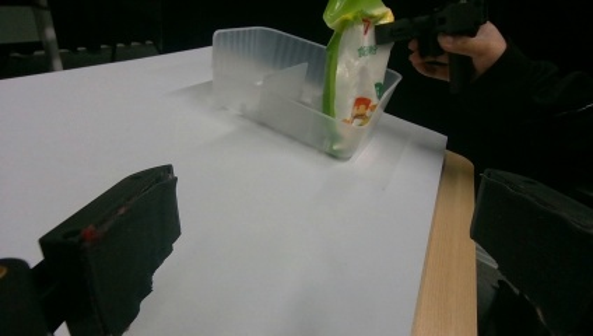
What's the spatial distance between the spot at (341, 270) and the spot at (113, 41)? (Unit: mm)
2629 millimetres

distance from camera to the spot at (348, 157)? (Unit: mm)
377 millimetres

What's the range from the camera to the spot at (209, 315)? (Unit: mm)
188 millimetres

